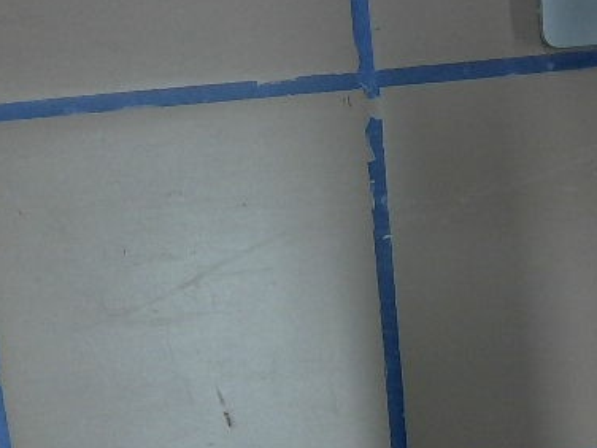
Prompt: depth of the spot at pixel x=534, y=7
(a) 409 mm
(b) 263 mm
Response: (a)

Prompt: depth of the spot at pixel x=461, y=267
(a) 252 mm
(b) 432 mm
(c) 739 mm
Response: (b)

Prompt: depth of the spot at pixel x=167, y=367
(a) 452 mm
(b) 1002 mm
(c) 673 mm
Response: (a)

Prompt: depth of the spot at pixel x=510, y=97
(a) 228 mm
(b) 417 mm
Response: (b)

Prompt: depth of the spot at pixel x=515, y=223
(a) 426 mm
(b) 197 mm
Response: (a)

